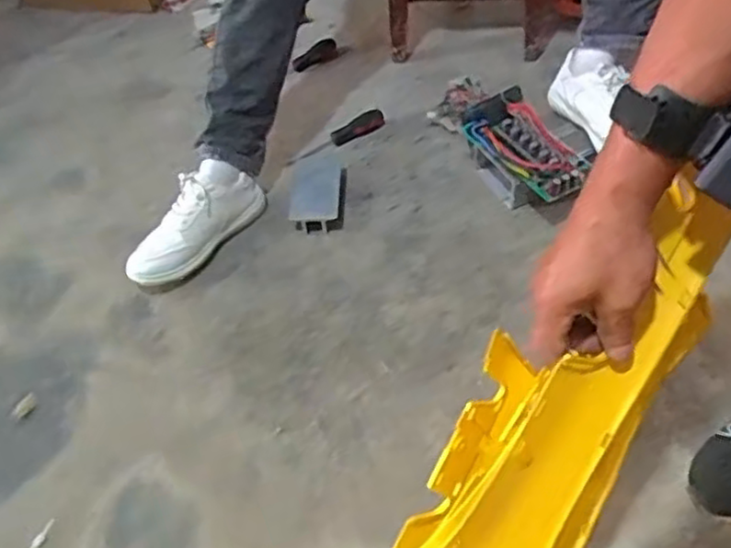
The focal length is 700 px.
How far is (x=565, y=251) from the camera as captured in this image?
47.1cm

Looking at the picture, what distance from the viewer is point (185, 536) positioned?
0.811m

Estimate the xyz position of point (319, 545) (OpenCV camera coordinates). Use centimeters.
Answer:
(-5.3, 31.1, 80.0)

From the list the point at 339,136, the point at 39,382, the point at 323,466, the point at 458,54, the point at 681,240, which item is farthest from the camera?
the point at 458,54

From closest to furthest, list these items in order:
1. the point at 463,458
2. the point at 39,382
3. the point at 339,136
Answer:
1. the point at 463,458
2. the point at 39,382
3. the point at 339,136

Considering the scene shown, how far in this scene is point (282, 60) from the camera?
1.062m

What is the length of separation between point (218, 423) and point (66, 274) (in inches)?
14.63

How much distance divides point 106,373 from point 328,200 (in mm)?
426

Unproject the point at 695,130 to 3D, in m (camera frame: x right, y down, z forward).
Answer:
(0.201, -0.088, 0.422)

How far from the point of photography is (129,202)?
1183 mm

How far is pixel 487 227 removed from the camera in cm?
108.6

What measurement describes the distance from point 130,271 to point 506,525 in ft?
2.361

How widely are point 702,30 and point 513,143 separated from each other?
68.3cm

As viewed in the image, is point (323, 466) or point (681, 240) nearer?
point (681, 240)

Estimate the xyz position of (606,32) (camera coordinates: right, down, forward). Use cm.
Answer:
(35.5, -35.5, 102.0)

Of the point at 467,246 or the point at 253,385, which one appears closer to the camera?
the point at 253,385

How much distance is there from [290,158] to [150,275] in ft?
1.096

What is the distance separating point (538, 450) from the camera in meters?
0.516

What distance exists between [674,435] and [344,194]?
600 millimetres

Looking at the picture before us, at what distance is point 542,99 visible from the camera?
4.463ft

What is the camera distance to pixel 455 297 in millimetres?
1016

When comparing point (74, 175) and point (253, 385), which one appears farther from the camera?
point (74, 175)

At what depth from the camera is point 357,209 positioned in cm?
113.1
